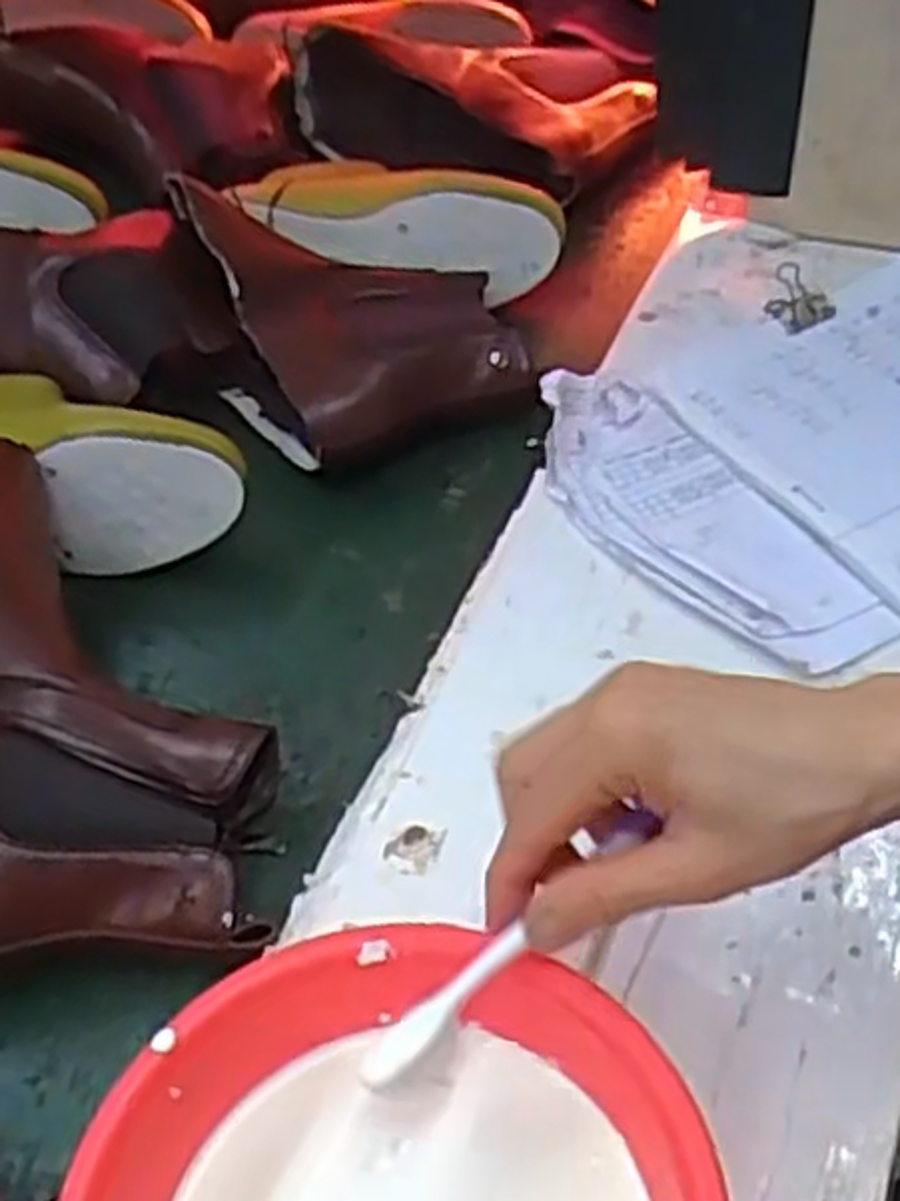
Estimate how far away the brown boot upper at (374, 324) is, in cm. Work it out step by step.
Opposite edges: (167, 179), (531, 396)
Real size ≈ 25.4 cm
Size in pixels = √((531 − 167)² + (396 − 179)²) = 424 px
Focal length ≈ 1280 px
Distance from the camera = focal length × real size / size in pixels = 1280 × 25.4 / 424 = 76.7 cm
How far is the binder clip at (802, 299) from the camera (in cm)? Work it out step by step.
Opposite edges: (776, 264), (827, 320)
Real size ≈ 4.4 cm
Size in pixels = √((827 − 776)² + (320 − 264)²) = 76 px
Distance from the camera = focal length × real size / size in pixels = 1280 × 4.4 / 76 = 74.1 cm
